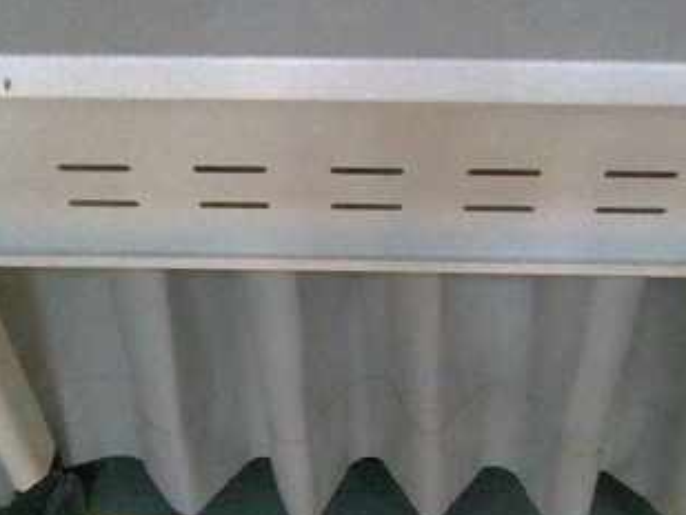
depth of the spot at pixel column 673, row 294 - 28in
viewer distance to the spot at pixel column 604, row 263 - 23in
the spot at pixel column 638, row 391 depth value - 30in
